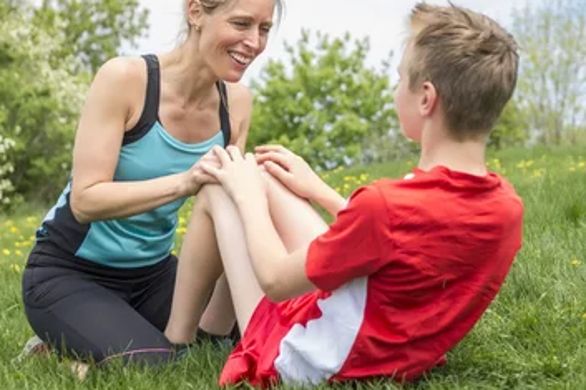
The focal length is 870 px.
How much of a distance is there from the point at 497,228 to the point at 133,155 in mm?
1941

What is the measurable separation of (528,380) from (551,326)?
1.58 ft

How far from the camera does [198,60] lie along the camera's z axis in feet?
13.7

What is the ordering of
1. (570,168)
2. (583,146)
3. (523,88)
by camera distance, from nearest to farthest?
(570,168) → (583,146) → (523,88)

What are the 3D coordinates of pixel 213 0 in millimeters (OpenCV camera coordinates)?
(-361, -882, 3945)

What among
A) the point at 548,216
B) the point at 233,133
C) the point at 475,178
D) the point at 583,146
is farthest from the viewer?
the point at 583,146

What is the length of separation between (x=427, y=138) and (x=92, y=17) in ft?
133

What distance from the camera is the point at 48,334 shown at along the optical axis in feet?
13.4

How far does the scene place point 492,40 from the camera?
8.97 feet

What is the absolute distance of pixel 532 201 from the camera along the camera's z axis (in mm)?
6415

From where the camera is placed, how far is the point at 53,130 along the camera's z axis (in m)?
29.1

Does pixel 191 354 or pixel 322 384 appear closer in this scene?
pixel 322 384

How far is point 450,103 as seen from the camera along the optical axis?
273 centimetres

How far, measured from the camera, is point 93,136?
3980 millimetres

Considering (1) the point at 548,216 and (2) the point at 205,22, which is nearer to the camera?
(2) the point at 205,22

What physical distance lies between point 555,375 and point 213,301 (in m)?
1.62

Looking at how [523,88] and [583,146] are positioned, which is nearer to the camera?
[583,146]

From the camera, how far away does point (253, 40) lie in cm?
403

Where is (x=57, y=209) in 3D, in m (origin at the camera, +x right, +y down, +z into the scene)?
(-1.14, 0.07, 4.35)

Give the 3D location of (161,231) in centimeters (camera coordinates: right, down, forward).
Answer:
(-64, 18, 435)

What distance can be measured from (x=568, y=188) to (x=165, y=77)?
377 centimetres

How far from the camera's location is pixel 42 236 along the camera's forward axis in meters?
4.39

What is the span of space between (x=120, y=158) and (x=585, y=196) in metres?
3.54
